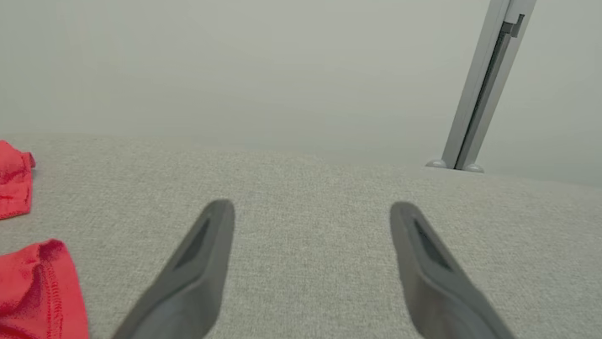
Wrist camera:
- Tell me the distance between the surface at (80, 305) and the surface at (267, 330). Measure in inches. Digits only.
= 4.1
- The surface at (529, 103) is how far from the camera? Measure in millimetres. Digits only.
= 678
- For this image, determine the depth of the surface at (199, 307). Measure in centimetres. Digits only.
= 7.9
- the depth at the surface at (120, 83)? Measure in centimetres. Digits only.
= 71.0
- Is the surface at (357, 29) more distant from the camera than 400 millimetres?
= Yes.
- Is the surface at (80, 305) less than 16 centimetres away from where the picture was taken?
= No.
